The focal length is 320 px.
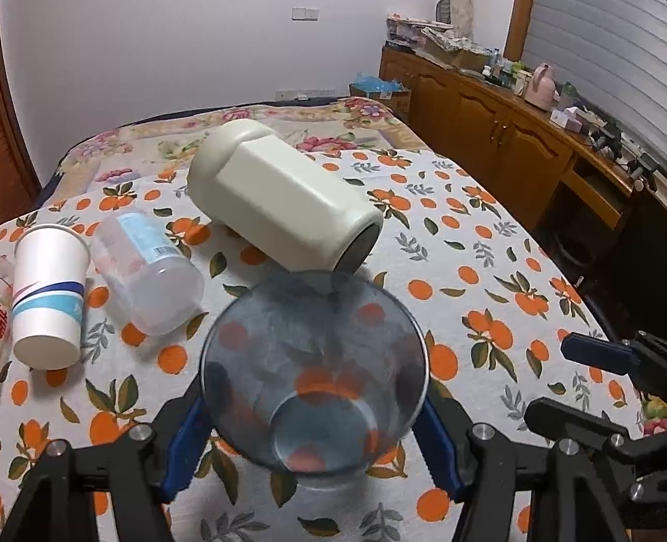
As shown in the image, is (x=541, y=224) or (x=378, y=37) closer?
(x=541, y=224)

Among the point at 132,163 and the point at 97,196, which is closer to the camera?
the point at 97,196

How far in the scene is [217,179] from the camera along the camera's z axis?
0.676ft

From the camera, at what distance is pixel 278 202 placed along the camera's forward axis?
19.4cm

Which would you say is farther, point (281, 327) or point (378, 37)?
point (378, 37)

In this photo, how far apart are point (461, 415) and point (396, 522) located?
10.5 cm

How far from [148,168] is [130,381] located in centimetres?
87.8

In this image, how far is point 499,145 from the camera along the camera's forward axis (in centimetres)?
128.4

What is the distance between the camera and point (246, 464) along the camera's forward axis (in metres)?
0.142

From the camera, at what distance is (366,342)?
119 millimetres

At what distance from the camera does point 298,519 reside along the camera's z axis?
0.125m

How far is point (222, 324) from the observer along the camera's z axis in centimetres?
9.8

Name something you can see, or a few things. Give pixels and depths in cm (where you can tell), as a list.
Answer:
- white paper cup (47, 294): 13.5 cm
- tablecloth (472, 263): 27.9 cm
- clear plastic cup (145, 271)
- cream faceted jar (282, 202): 19.4 cm
- wooden sideboard (497, 131): 126.4 cm
- blue translucent cup (314, 371): 13.2 cm

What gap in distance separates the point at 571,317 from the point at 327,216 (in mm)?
265

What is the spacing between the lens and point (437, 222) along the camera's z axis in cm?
31.4

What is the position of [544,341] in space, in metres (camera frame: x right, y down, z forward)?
(0.187, 0.058, 0.227)

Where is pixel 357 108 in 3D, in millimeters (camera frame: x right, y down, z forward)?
(112, -707, 1244)

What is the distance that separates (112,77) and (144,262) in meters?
2.082
